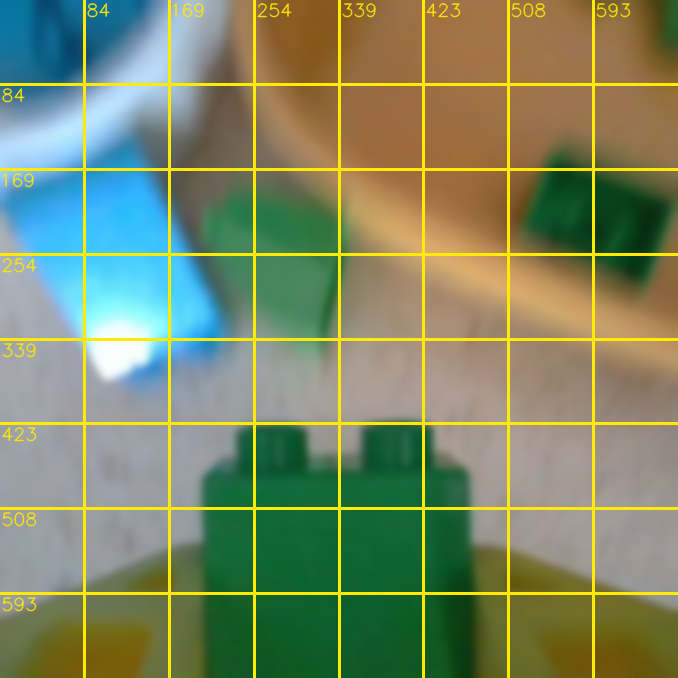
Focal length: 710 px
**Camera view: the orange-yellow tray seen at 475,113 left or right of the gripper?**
Pretty sure it's right.

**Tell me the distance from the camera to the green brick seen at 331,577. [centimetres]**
Its depth is about 7.8 cm.

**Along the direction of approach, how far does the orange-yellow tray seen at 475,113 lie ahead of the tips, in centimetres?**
13.1 cm in the pointing direction.

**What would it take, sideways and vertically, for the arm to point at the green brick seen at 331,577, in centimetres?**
0.1 cm left and 1.2 cm up.

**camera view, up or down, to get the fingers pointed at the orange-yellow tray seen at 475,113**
Up, in the camera frame.

